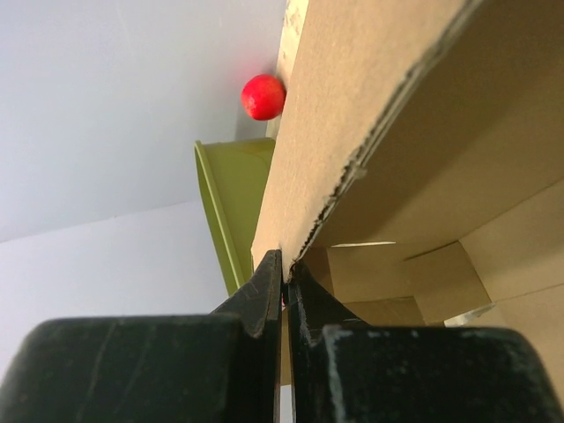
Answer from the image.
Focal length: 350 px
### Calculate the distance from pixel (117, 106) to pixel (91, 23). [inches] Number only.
6

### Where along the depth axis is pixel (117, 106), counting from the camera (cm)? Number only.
58

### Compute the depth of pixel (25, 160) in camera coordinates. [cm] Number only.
61

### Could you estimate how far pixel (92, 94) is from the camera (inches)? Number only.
21

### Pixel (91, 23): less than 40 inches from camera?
yes

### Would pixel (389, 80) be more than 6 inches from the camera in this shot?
no

